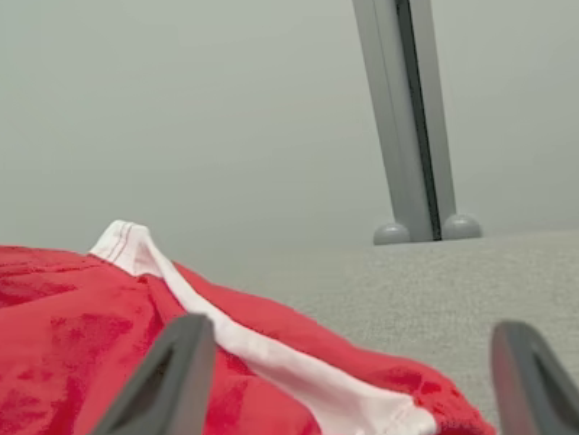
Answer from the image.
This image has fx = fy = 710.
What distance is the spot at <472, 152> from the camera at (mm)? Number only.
666
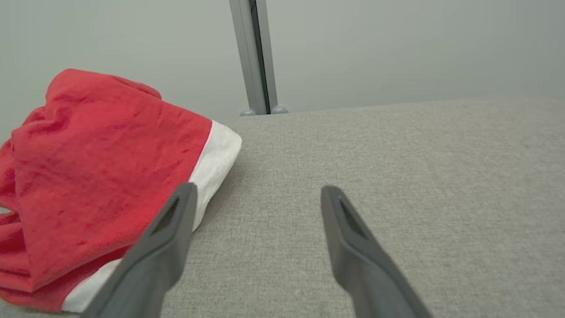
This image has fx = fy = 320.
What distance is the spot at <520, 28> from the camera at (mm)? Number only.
576
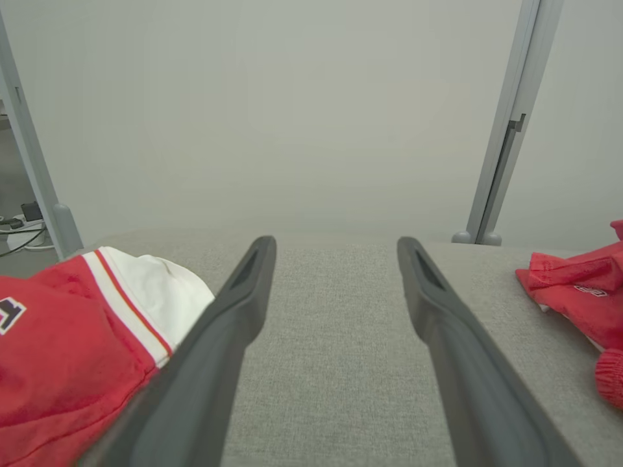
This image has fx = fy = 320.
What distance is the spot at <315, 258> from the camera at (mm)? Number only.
362
